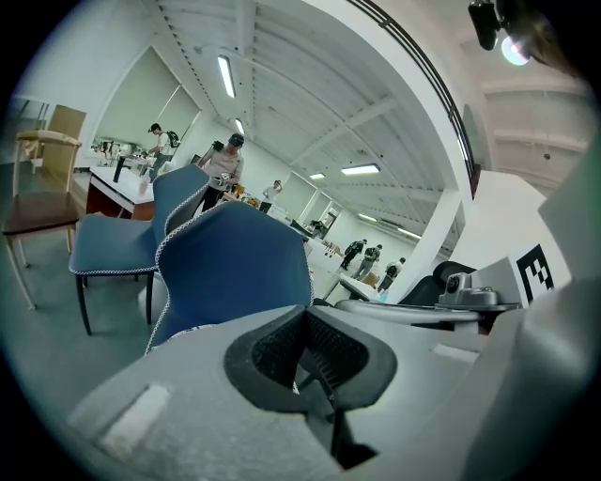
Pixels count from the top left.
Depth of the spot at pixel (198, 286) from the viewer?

Approx. 32.6 centimeters

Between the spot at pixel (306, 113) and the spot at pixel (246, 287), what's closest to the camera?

The spot at pixel (246, 287)

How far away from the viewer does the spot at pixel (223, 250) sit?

Approx. 34.4 centimeters

